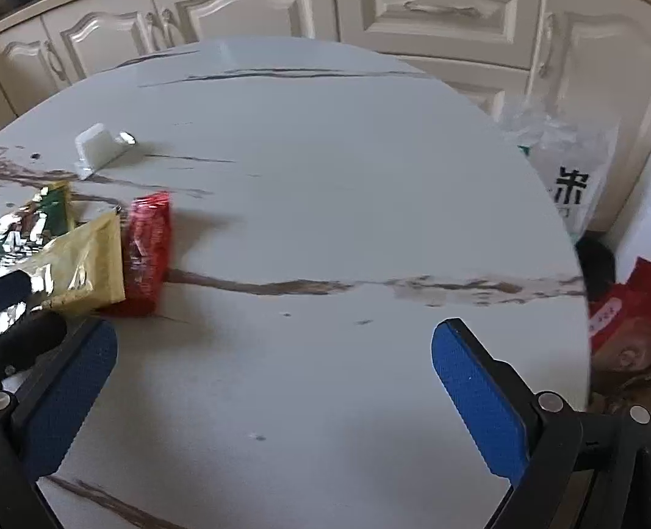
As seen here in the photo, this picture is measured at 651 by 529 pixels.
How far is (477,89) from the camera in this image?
2.189 feet

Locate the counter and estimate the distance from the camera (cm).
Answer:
(337, 199), 19.9 cm

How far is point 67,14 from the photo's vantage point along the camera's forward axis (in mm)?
622

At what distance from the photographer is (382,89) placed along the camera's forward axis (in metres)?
0.262

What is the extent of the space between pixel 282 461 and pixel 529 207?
173 millimetres

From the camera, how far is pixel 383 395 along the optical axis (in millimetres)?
138

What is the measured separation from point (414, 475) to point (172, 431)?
9.4cm

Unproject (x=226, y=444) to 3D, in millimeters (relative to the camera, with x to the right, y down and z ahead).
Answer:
(-35, 70, 129)

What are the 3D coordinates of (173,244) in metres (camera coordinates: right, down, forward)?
(-0.079, -0.009, 0.187)

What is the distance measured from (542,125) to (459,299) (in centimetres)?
67.7

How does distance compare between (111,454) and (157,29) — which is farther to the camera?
(157,29)

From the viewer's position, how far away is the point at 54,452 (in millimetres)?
62

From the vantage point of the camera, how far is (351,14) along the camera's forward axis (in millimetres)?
593

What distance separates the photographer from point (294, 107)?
0.256m

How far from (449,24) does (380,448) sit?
0.704 m

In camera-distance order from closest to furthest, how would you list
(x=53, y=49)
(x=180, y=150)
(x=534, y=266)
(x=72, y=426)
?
(x=72, y=426) → (x=534, y=266) → (x=180, y=150) → (x=53, y=49)

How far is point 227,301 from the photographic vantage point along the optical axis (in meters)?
0.166

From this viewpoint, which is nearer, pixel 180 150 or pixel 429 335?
pixel 429 335
